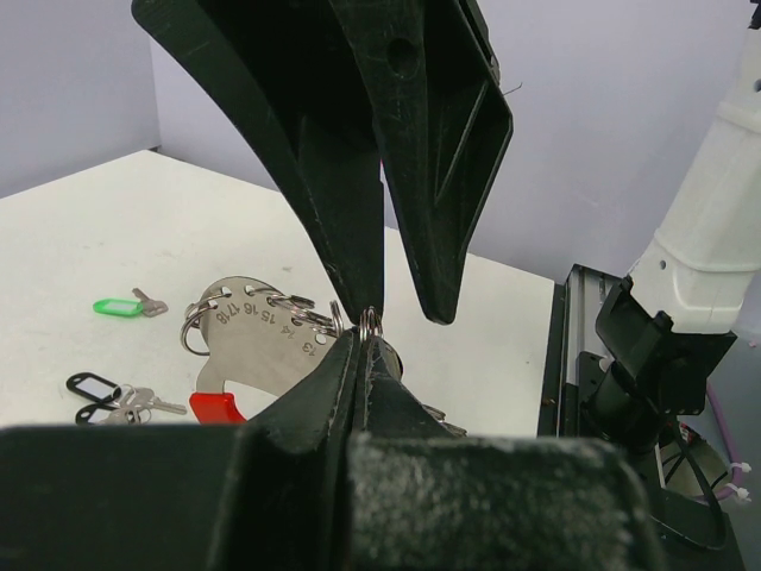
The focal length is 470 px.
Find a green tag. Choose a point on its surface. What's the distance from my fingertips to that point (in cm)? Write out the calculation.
Where the fingertips would meet: at (362, 344), depth ≈ 14.9 cm
Green tag: at (123, 308), depth ≈ 46.1 cm
Forward = object depth − fingertip depth = 46.1 − 14.9 = 31.2 cm
Right of the fingertips ≈ -24.8 cm
Down from the fingertips ≈ 0.1 cm
Total distance = √(forward² + right² + down²) = √(31.2² + (-24.8)² + 0.1²) = 39.9 cm
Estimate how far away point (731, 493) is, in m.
0.395
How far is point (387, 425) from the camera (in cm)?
7.8
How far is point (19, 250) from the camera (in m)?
0.517
